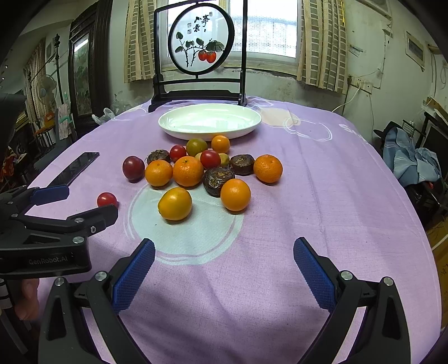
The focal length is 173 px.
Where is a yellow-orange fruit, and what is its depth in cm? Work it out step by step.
Pixel: (175, 203)
Opposite edges: (162, 218), (188, 192)
Size in the image = √((188 - 162)² + (218 - 192)²) = 37 px
True size ≈ 4.1 cm
Depth = focal length · true size / size in the image = 173 · 4.1 / 37 = 19.2 cm
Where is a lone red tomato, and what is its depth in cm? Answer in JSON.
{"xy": [107, 199], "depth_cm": 19.4}
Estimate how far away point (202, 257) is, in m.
0.17
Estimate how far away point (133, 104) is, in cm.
128.3
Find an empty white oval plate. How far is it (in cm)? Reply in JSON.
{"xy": [243, 113], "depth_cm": 45.3}
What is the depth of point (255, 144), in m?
0.35
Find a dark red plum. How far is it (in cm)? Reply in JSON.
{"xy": [133, 167], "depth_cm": 24.0}
